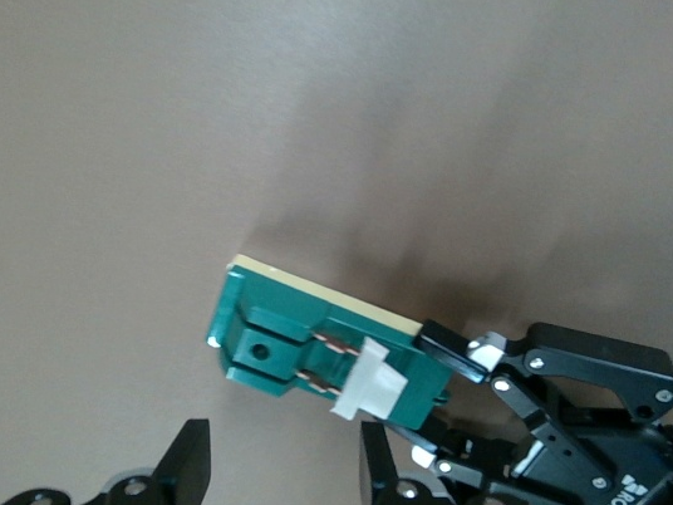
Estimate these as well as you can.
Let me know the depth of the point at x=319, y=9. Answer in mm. Around 218 mm.
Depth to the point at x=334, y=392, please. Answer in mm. The camera is 229 mm from the point at x=334, y=392.
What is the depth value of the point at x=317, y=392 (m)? It's about 0.236 m away.
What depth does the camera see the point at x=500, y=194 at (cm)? Roughly 23.7 cm.
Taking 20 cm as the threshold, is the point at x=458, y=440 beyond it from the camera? yep
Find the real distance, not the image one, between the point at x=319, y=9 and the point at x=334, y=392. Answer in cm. ~17.5 cm
